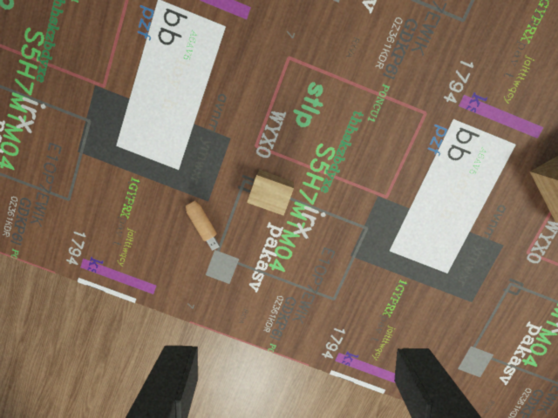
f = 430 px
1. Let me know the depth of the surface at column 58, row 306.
114.3 cm
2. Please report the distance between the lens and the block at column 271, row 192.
37.7 cm
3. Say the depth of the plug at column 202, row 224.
40.5 cm
